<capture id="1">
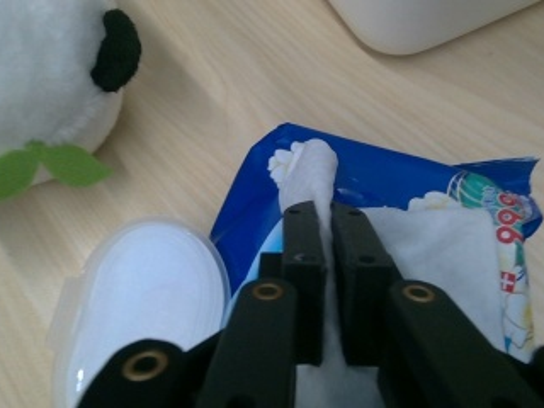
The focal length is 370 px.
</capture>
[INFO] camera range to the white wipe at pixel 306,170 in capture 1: 4.5 inches.
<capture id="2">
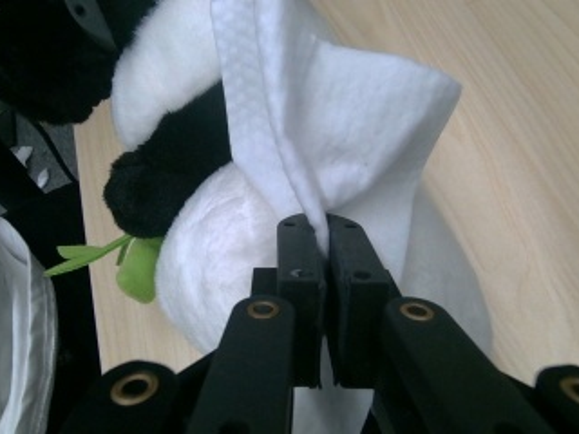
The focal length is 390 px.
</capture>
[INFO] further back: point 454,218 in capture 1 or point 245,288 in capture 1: Point 454,218 in capture 1.
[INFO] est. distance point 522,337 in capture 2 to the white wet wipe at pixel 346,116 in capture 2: 6.6 inches.
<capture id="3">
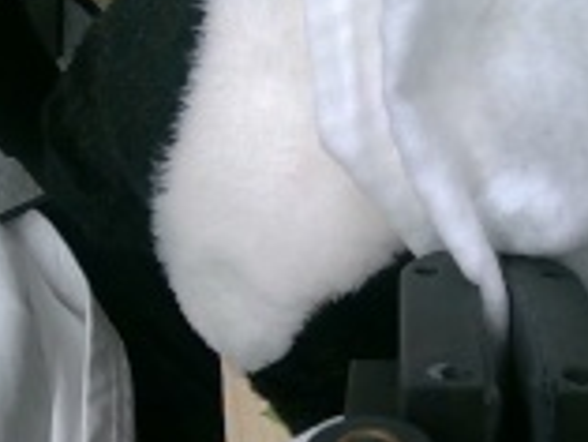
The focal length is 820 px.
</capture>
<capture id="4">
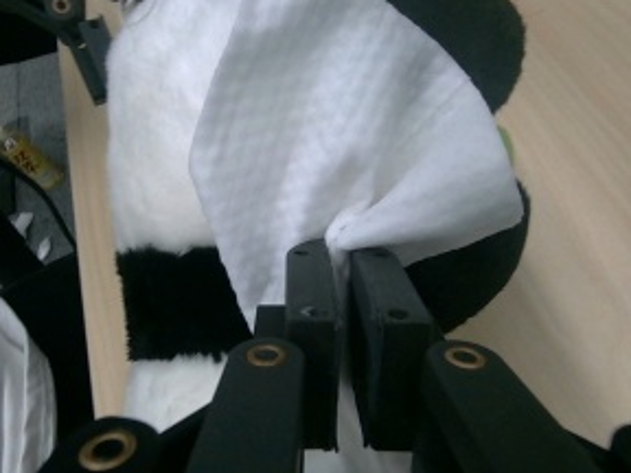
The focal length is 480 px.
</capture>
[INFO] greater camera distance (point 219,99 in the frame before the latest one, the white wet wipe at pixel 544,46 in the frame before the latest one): Point 219,99 in the frame before the latest one.
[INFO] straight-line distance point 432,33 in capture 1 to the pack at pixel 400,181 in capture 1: 4.9 inches.
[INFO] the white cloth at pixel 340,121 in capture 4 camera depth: 4.4 inches.
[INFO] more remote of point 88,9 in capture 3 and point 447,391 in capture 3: Point 88,9 in capture 3.
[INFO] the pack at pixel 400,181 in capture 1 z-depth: 4.6 inches.
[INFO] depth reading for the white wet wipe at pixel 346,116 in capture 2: 4.7 inches.
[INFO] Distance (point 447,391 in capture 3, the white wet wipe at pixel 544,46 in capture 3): 2.0 inches.
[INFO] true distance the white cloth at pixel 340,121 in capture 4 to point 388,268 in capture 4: 1.5 inches.
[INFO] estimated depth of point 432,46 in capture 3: 4.0 inches.
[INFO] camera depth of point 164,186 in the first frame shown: 7.8 inches.
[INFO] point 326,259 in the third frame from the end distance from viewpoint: 3.9 inches.
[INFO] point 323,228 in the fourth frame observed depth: 4.6 inches.
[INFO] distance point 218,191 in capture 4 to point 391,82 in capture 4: 1.9 inches.
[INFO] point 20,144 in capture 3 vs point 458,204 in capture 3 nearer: Point 458,204 in capture 3.
